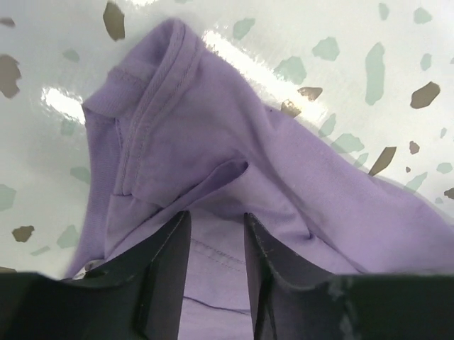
Horizontally, the purple fabric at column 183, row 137 is offset from the gripper to the left.
The purple fabric lies ahead of the gripper tips, along the gripper axis, by 22 millimeters.
